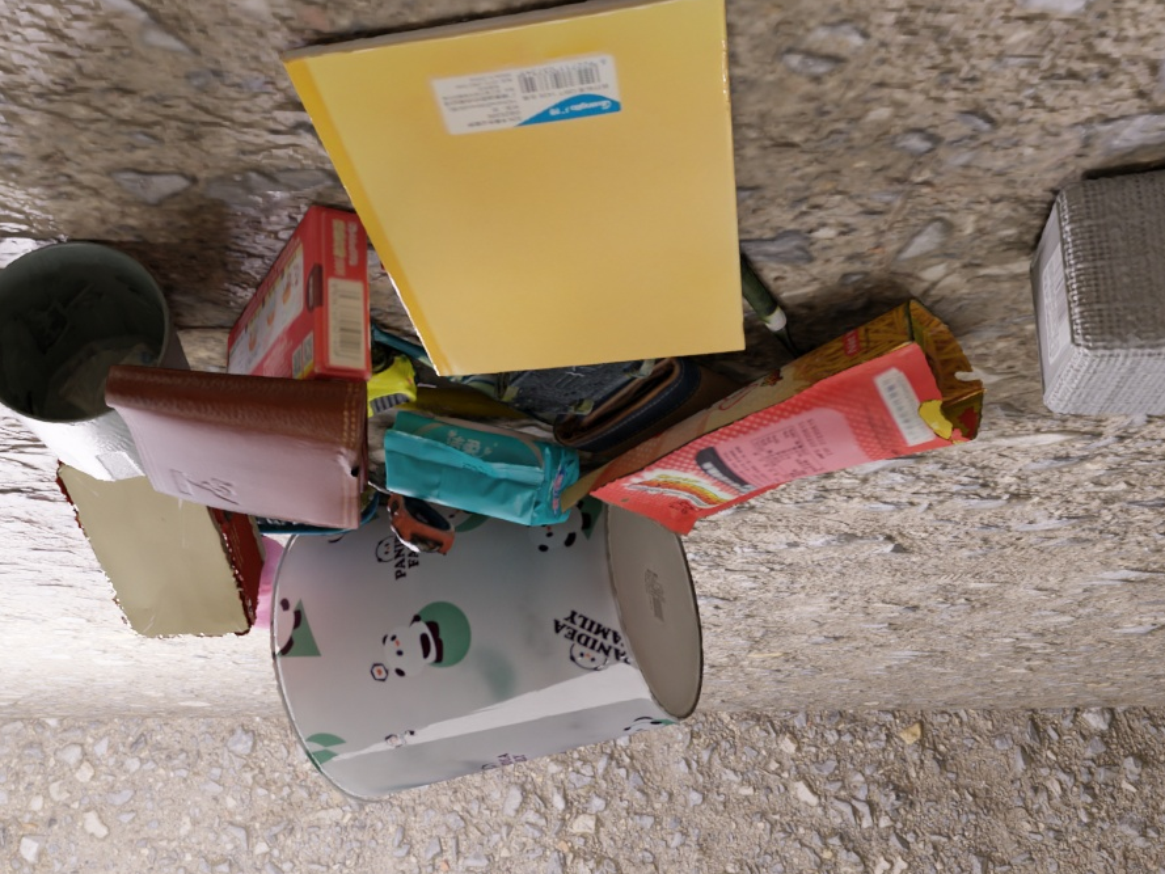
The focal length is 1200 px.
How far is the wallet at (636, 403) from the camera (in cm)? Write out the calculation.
Endpoints: (566, 446), (711, 368)
Physical size ≈ 9.5 cm
Apparent size = √((711 - 566)² + (446 - 368)²) = 165 px
Distance = focal length · physical size / apparent size = 1200 · 9.5 / 165 = 69.1 cm
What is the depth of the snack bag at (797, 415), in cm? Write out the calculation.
Endpoints: (567, 504), (935, 316)
Physical size ≈ 22.3 cm
Apparent size = √((935 - 567)² + (504 - 316)²) = 413 px
Distance = focal length · physical size / apparent size = 1200 · 22.3 / 413 = 64.8 cm
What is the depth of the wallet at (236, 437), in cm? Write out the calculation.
Endpoints: (104, 398), (367, 416)
Physical size ≈ 11.2 cm
Apparent size = √((367 - 104)² + (416 - 398)²) = 264 px
Distance = focal length · physical size / apparent size = 1200 · 11.2 / 264 = 50.9 cm
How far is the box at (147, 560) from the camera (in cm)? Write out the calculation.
Endpoints: (59, 466), (249, 630)
Physical size ≈ 15.1 cm
Apparent size = √((249 - 59)² + (630 - 466)²) = 251 px
Distance = focal length · physical size / apparent size = 1200 · 15.1 / 251 = 72.2 cm
